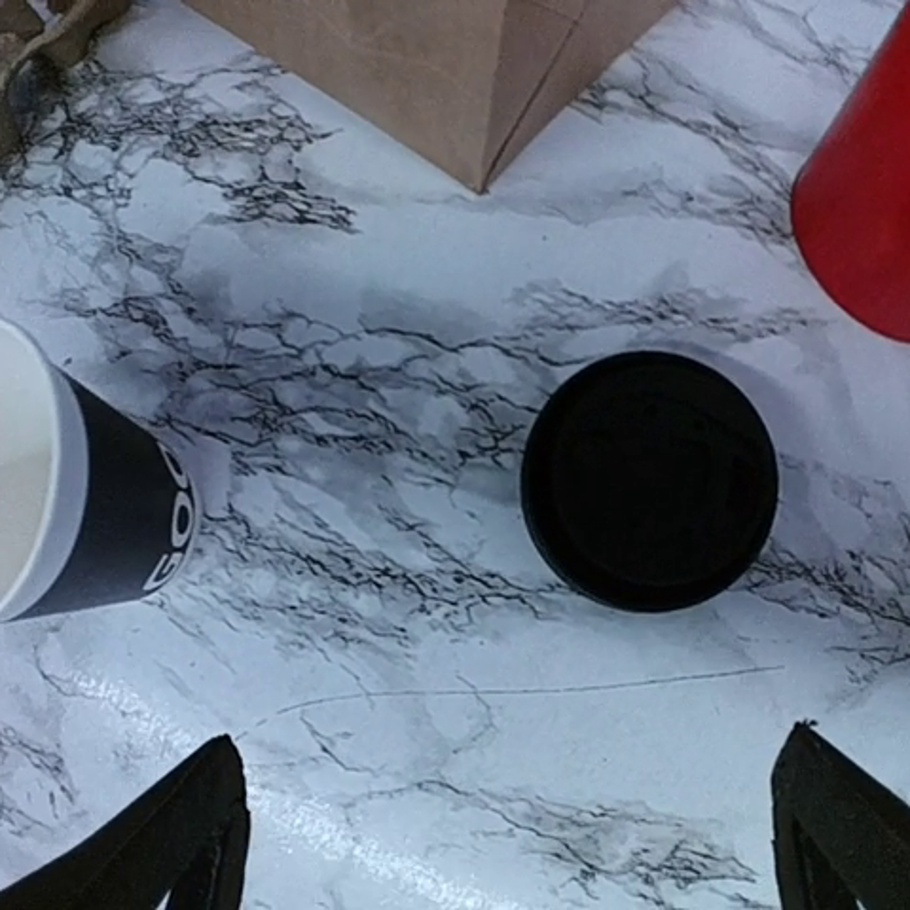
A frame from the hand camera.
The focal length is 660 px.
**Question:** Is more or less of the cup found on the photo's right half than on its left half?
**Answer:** less

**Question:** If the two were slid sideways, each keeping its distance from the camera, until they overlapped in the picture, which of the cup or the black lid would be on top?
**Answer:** the cup

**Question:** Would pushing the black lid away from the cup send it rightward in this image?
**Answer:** yes

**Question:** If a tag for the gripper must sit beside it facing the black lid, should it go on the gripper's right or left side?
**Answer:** right

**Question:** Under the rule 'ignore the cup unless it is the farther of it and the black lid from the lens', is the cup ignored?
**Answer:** yes

